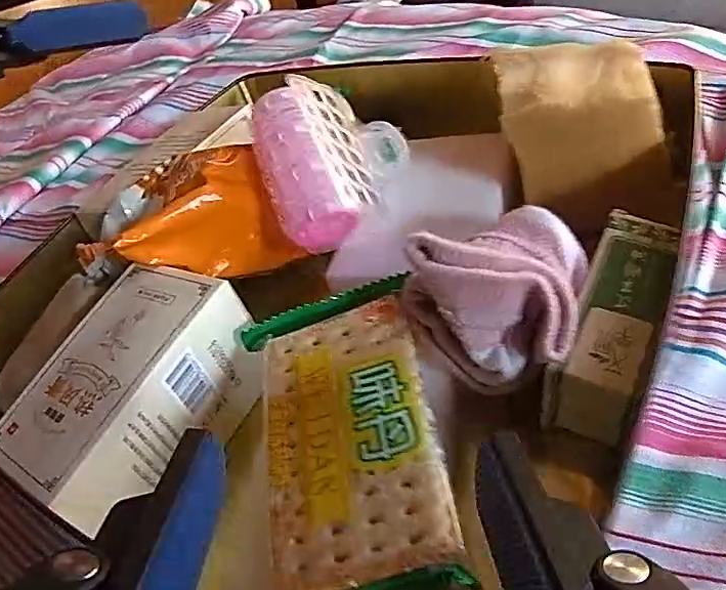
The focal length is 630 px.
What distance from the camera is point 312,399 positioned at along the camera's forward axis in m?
0.174

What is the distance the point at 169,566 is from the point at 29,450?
0.123 m

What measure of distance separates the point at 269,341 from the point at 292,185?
63 millimetres

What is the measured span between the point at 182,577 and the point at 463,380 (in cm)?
11.6

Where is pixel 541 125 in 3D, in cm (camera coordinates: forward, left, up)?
(22.1, -6.6, 6.2)

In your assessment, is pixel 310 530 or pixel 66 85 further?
pixel 66 85

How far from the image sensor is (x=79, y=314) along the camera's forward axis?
0.231 m

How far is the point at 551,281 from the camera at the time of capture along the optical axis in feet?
0.520

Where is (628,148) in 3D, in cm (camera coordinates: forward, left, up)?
(21.6, -9.9, 5.4)

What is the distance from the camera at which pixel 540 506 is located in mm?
91

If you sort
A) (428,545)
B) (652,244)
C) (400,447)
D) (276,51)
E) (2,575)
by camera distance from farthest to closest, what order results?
(276,51), (2,575), (652,244), (400,447), (428,545)

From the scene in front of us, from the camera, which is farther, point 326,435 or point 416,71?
point 416,71

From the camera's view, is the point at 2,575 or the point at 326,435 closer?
the point at 326,435

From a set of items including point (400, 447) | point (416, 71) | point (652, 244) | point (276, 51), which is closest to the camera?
point (400, 447)

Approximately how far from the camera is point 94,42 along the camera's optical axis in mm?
218

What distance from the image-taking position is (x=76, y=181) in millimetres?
465

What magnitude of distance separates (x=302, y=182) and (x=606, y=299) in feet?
0.374

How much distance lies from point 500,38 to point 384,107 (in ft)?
0.448

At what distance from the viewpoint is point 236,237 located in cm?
23.9

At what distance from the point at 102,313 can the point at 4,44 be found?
11.1 cm

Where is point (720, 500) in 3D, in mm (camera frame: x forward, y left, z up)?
(156, -105, -61)

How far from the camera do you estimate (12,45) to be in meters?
0.199

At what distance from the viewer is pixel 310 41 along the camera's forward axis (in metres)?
0.532
